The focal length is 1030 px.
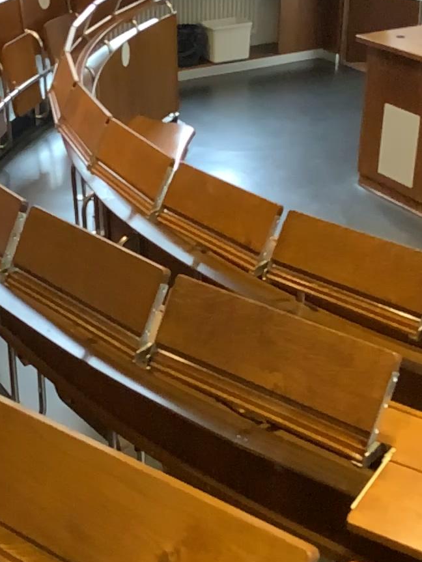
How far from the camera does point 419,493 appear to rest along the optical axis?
1868 millimetres

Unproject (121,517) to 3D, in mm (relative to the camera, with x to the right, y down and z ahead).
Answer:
(-113, 298, 1287)

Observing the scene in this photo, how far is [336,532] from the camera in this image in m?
2.14

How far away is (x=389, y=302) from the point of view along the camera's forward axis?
287 centimetres

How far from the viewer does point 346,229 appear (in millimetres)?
2983

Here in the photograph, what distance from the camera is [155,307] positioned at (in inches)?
91.0

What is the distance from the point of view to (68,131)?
4.20 meters

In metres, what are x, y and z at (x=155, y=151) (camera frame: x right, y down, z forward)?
(-0.19, -0.45, 3.64)

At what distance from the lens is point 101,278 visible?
8.01ft

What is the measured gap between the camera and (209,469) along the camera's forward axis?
2.60m

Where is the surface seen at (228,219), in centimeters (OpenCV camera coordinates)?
(6, -19, 329)

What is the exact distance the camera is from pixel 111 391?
2839mm
